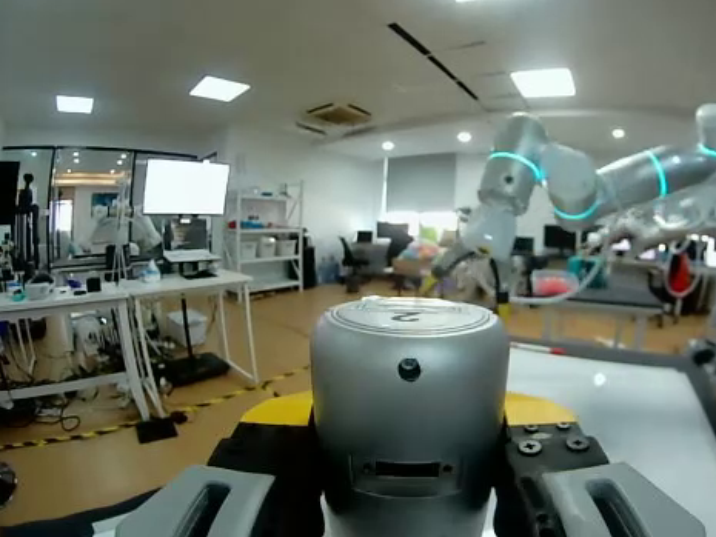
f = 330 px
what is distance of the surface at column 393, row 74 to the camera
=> approx. 2.88 meters
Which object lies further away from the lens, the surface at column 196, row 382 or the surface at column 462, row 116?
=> the surface at column 462, row 116
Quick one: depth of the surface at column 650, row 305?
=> approx. 1.09 meters
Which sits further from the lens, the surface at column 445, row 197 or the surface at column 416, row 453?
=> the surface at column 445, row 197
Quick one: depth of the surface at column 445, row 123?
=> approx. 3.99 meters
